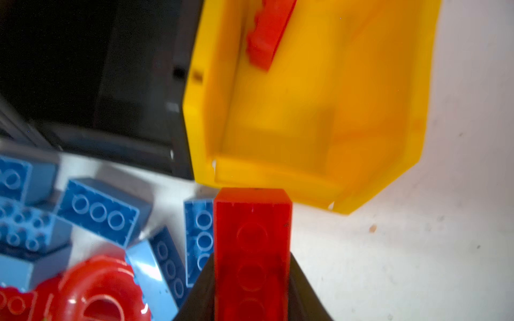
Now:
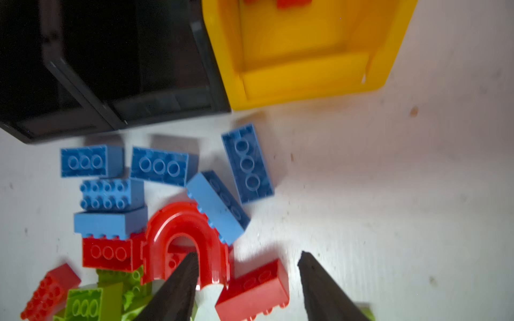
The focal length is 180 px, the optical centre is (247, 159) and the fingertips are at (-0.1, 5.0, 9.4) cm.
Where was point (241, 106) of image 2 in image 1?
[206, 183]
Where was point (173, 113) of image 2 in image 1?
[125, 161]
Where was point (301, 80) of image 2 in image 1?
[276, 183]
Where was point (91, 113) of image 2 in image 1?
[7, 125]
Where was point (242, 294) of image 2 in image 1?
out of view
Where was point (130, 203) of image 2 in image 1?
[48, 243]
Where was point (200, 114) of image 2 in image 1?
[158, 172]
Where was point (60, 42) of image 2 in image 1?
out of view
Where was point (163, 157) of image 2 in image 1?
[106, 203]
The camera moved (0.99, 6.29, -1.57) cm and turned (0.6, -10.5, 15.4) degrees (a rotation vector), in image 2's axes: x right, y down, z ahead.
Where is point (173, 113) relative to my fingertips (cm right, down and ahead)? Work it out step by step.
In image 1: (125, 161)
Lens distortion: small
Corrected for the turn = (125, 161) rotated by (-0.6, 10.5, -15.4) degrees = (172, 188)
Parallax in y = 188 − 113 = 75 px
Pixels from centre = 188 − 159 = 29 px
Depth = (focal length × move down − pixels from centre × move ahead) ÷ parallax = (180 × 6.29 − 29 × (-1.57)) ÷ 75 = (1132.2 − (-45.53)) ÷ 75 = 1177.73 ÷ 75 = 15.7 cm
Right of the camera ≈ -6.4 cm
Down from the camera ≈ -3.8 cm
Offset = (right, down, depth) − fingertips = (-6.4, -3.8, 15.7) − (-0.1, 5.0, 9.4) = (-6.3, -8.8, 6.3) cm
Between the fingers? no
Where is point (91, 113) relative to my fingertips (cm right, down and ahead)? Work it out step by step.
In image 1: (7, 125)
Lens distortion: small
Corrected for the turn = (7, 125) rotated by (-0.6, 10.5, -15.4) degrees = (81, 182)
Parallax in y = 182 − 113 = 69 px
Pixels from centre = 182 − 159 = 23 px
Depth = (focal length × move down − pixels from centre × move ahead) ÷ parallax = (180 × 6.29 − 23 × (-1.57)) ÷ 69 = (1132.2 − (-36.11)) ÷ 69 = 1168.31 ÷ 69 = 16.9 cm
Right of the camera ≈ -14.6 cm
Down from the camera ≈ -4.1 cm
Offset = (right, down, depth) − fingertips = (-14.6, -4.1, 16.9) − (-0.1, 5.0, 9.4) = (-14.5, -9.1, 7.5) cm
Between the fingers? no
